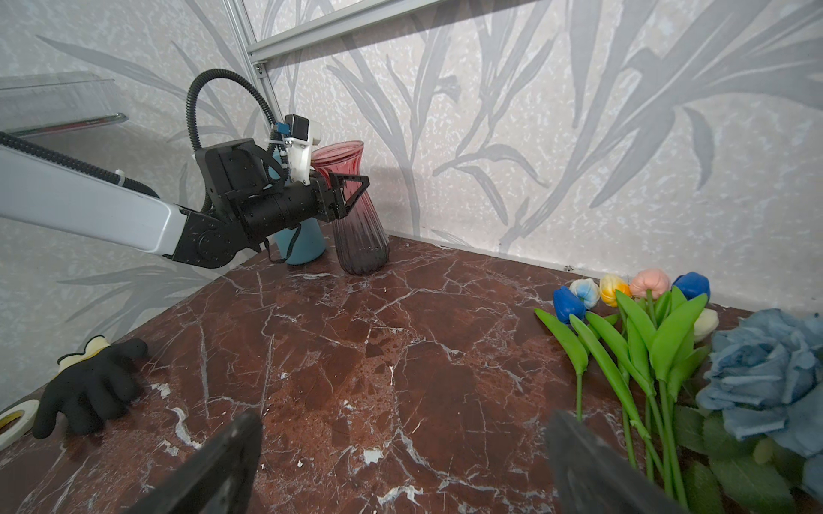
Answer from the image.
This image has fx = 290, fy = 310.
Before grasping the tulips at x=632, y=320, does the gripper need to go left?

No

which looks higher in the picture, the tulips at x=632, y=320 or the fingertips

The tulips at x=632, y=320 is higher in the picture.

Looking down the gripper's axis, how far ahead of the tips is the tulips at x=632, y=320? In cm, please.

20.4 cm more.

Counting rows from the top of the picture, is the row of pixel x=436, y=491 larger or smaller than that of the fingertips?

The row number is larger for pixel x=436, y=491.

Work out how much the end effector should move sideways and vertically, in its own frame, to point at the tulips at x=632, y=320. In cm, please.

Move 26.1 cm right and 11.8 cm down.

